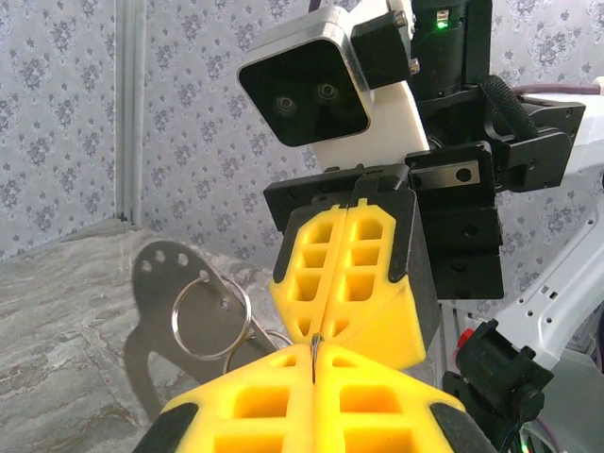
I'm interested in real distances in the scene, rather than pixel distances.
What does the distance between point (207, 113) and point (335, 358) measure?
2.540 feet

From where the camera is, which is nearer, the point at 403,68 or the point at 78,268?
the point at 403,68

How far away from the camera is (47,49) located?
61.9 centimetres

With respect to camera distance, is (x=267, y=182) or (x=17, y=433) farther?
(x=267, y=182)

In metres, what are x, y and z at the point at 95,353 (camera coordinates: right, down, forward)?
(-0.269, 0.161, 0.468)

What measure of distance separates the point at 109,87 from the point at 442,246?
81.5 centimetres

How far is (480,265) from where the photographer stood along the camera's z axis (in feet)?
0.524

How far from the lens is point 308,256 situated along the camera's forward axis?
0.137 meters

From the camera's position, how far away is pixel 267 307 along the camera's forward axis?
0.631 m

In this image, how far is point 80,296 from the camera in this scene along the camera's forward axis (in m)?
0.563

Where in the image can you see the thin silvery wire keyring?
(247,304)

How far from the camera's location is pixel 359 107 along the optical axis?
0.462 ft

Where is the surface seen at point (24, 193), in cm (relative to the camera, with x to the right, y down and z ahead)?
(-49.8, -5.8, 64.5)

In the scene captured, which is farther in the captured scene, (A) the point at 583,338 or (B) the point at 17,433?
(A) the point at 583,338

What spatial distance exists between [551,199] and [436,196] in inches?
23.62

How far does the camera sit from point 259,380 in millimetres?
72

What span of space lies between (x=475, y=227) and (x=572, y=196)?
60.4 cm

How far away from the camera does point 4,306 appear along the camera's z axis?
51.3cm
